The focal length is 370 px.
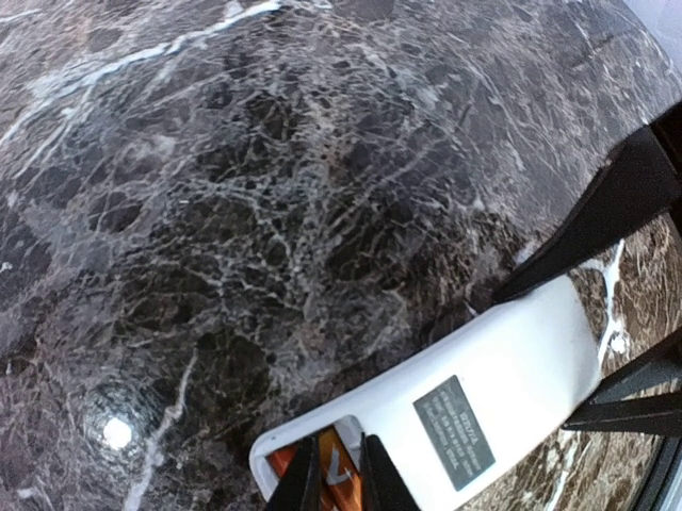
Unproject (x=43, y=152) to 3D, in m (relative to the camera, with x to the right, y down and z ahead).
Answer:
(-0.108, -0.039, 0.104)

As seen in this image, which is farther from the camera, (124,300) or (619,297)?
(619,297)

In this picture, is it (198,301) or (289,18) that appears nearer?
(198,301)

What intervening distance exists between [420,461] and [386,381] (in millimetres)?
28

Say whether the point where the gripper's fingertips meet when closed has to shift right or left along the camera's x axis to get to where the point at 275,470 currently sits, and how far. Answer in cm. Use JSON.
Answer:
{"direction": "left", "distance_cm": 1.8}

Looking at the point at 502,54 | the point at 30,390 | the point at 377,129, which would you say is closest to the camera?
the point at 30,390

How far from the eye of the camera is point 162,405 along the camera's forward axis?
9.9 cm

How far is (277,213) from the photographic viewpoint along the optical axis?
0.393ft

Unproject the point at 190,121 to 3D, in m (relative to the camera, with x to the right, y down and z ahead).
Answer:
(-0.051, -0.049, 0.119)

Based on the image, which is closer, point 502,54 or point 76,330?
point 76,330

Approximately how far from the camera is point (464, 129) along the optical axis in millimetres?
147

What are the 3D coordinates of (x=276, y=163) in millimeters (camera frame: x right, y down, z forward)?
(-19, -32, 123)

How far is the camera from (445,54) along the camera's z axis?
0.510 ft

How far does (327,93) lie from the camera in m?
0.134

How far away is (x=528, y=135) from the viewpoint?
157 mm

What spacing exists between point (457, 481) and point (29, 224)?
16.9 centimetres

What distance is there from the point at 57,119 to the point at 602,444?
11.33 inches

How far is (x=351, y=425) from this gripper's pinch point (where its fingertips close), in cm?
0.8

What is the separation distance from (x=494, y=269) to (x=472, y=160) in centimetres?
4.7

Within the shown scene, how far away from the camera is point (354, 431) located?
0.094 m

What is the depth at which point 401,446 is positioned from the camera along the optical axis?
9.5cm

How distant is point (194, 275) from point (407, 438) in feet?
0.268

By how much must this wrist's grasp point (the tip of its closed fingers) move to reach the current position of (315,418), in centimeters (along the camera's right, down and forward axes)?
(-0.7, -0.8, 0.4)

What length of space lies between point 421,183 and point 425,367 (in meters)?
0.069

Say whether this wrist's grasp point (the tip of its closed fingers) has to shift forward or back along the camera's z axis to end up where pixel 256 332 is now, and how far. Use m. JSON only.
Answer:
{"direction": "forward", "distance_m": 0.018}

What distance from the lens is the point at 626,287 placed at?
0.156 m

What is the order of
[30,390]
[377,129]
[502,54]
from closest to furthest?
[30,390] → [377,129] → [502,54]
